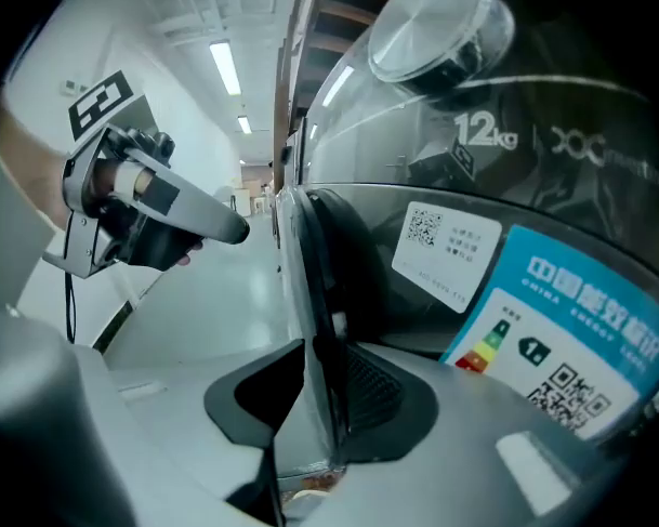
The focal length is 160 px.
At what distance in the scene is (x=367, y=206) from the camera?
0.10m

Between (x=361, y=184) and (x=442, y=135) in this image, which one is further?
(x=361, y=184)

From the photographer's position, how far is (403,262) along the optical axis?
7.6cm

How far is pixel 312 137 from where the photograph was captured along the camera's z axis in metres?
0.20

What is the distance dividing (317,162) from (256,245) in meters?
2.00

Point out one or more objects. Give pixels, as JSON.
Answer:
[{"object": "door", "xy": [305, 282]}]

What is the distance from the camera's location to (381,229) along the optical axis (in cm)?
8.8

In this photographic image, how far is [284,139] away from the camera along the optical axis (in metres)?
1.37

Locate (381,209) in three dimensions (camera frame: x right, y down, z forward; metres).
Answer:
(0.029, -0.030, 0.086)

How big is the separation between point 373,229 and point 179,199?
0.383ft

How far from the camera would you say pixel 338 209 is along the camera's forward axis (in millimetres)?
131

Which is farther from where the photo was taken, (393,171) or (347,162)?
(347,162)

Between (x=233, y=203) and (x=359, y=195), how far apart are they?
2.69 metres

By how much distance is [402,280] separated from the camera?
7.8 centimetres

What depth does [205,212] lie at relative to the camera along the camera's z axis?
0.08 m

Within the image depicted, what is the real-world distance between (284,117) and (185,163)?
1.44m

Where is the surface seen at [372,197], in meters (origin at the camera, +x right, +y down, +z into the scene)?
(0.026, -0.039, 0.092)
